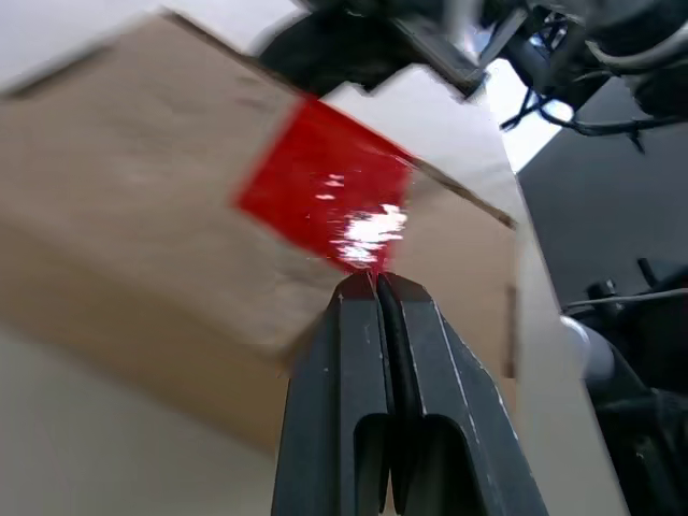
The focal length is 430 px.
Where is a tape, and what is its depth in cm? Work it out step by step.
Pixel: (321, 194)
Edges: (269, 149), (402, 230)
Size in pixels = √((402 - 269)² + (230 - 149)²) = 156 px
Physical size ≈ 4.8 cm
Depth = focal length · physical size / size in pixels = 430 · 4.8 / 156 = 13.2 cm
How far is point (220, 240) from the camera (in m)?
0.109
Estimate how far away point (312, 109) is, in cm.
15.1
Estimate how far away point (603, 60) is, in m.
0.284
